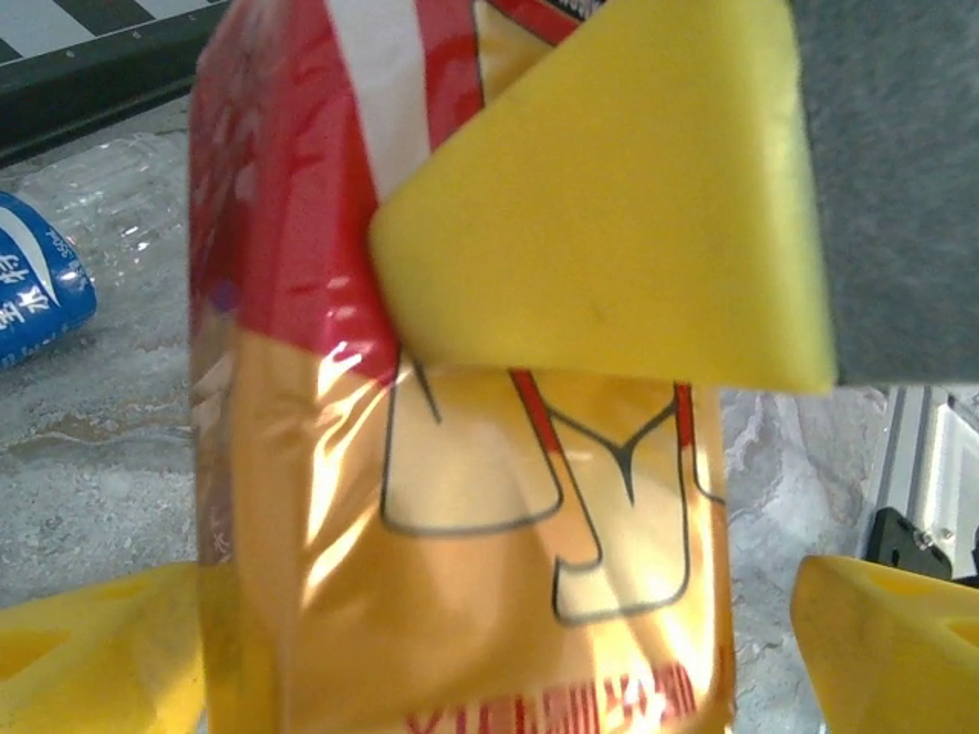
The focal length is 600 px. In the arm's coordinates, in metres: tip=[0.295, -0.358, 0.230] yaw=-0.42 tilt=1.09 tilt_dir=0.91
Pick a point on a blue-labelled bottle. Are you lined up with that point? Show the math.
Blue-labelled bottle: at (46, 283)
Going straight down, the gripper lands at: (505, 593)
Offset right in the image ≈ -0.134 m
Offset up in the image ≈ 0.139 m
Image right, in the arm's axes = (cos(yaw), sin(yaw)) = (cos(-0.42), sin(-0.42)) = (0.913, -0.408)
Image up, in the arm's axes = (-sin(yaw), cos(yaw)) = (0.408, 0.913)
Move = offset right · image right + offset up · image up = -0.134 · (0.913, -0.408) + 0.139 · (0.408, 0.913) = (-0.066, 0.182) m
Goal = tip + move = (0.295, -0.358) + (-0.066, 0.182) = (0.229, -0.176) m
Length of the move = √((-0.066)² + 0.182²) = 0.194 m
Lined up (within 0.02 m)? 0.194 ≥ 0.02, so no
